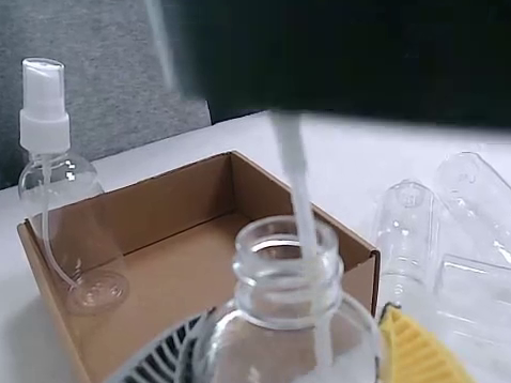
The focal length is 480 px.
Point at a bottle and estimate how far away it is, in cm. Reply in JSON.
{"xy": [83, 255], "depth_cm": 29.6}
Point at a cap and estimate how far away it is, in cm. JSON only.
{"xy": [45, 122], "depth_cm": 23.9}
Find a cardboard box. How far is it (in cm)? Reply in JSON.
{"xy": [173, 223], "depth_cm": 35.4}
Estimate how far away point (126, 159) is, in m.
0.47
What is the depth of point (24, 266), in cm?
34.9
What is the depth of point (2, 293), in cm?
32.6
